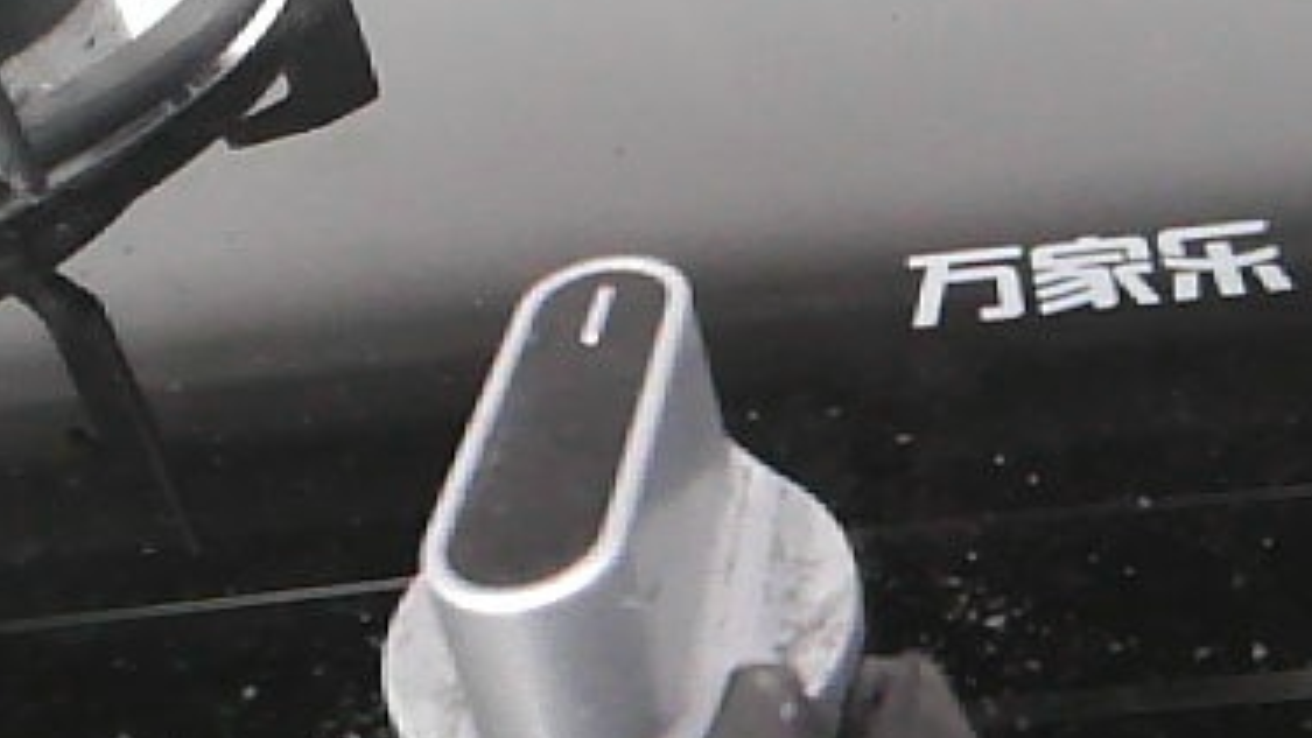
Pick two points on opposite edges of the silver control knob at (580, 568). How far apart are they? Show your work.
Physical size ~ 4.0 cm
Endpoints: (382, 690), (761, 458)
Apparent size = sqrt((761 - 382)**2 + (690 - 458)**2) = 444 px
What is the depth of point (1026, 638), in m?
0.17
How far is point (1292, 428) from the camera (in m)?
0.19
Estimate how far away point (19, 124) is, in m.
0.25
